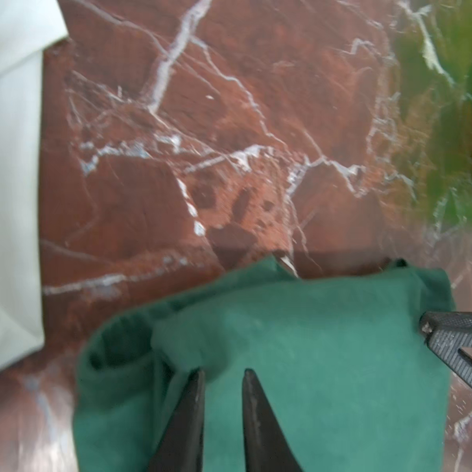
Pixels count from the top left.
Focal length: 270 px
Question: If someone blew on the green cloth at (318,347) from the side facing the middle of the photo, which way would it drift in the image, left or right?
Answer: right

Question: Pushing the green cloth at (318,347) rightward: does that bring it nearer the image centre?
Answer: no

